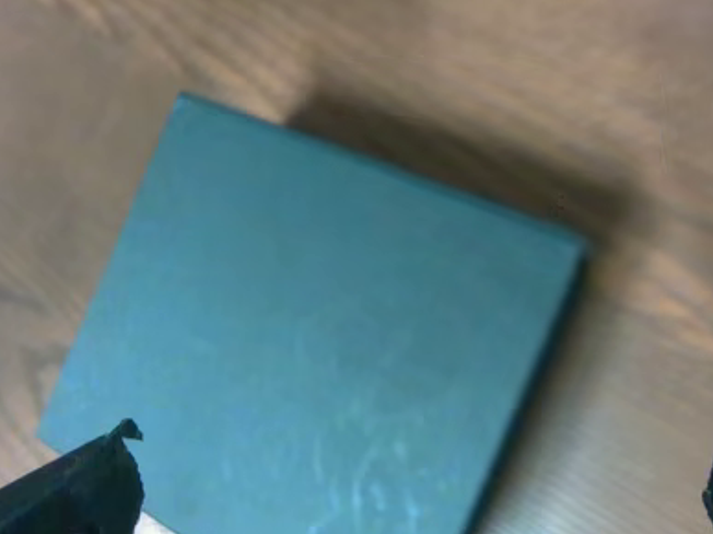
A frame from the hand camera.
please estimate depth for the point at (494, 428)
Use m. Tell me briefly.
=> Around 0.219 m.
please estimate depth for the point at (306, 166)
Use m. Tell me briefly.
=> Around 0.263 m.
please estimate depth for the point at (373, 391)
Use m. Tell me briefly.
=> Around 0.238 m.
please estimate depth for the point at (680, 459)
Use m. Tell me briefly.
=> Around 0.265 m.
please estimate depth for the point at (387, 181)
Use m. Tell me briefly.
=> Around 0.249 m.
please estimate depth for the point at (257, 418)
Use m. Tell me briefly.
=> Around 0.256 m.
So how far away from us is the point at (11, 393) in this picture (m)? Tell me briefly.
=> 0.420 m from the camera.
